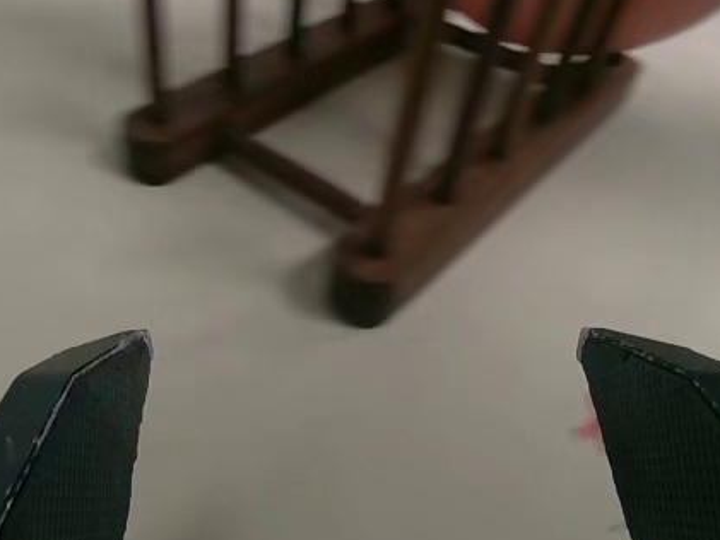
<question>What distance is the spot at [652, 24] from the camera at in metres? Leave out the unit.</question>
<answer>0.281</answer>
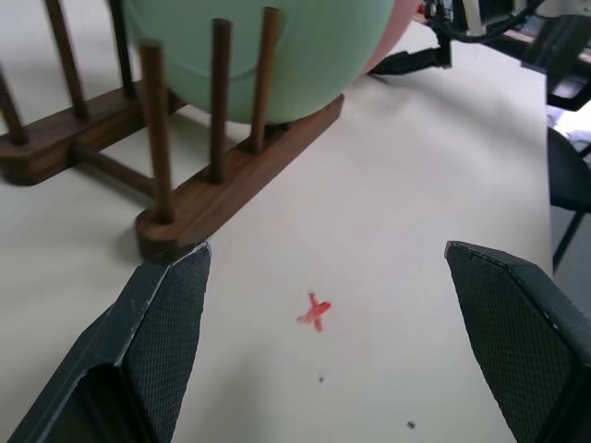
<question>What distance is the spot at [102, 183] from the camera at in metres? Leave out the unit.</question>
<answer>0.201</answer>
